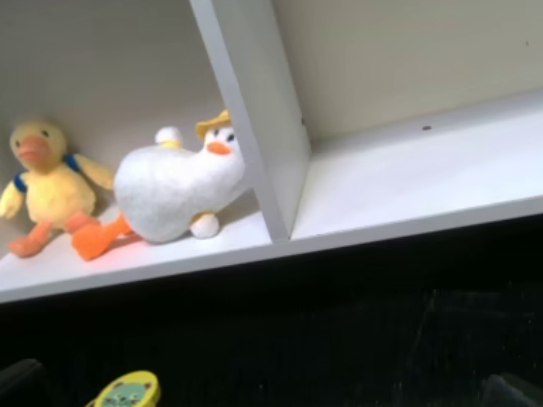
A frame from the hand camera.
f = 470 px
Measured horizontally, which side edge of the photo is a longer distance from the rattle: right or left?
right
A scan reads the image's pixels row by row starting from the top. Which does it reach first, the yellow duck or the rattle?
the yellow duck
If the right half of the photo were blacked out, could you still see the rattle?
yes
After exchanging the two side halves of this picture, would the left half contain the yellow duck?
no
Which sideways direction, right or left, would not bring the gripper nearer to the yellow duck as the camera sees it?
right
